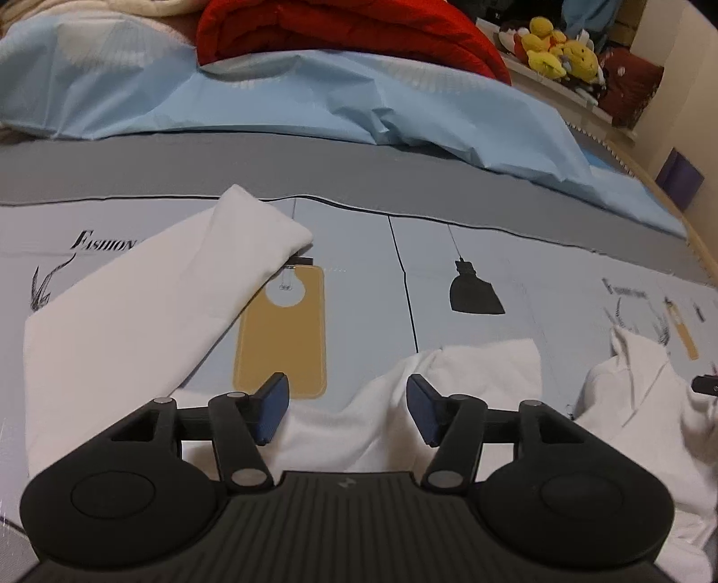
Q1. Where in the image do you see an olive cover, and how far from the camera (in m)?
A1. not visible

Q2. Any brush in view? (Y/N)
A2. N

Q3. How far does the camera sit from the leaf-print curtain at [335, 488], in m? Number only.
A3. can't see any leaf-print curtain

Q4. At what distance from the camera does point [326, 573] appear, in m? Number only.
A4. 0.037

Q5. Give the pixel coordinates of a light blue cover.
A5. [313, 90]

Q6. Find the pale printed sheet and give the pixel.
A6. [560, 287]

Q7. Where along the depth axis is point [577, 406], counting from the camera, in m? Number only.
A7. 0.229

